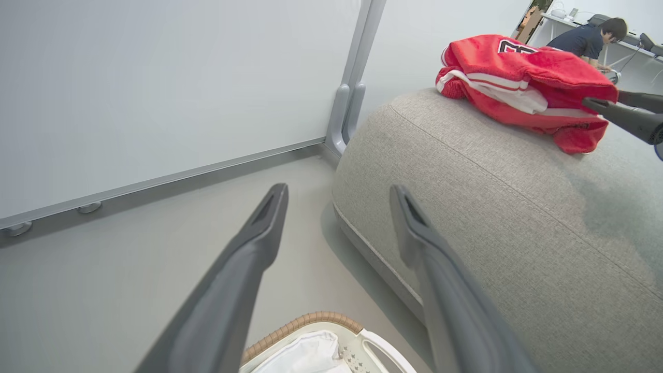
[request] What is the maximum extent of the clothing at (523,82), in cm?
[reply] About 23.6 centimetres
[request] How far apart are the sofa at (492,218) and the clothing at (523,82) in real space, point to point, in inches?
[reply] About 6.9 inches
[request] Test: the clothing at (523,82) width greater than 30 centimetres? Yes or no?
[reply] No
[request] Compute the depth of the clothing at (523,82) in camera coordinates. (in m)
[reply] About 0.303 metres
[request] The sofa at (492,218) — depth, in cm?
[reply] About 29.6 centimetres
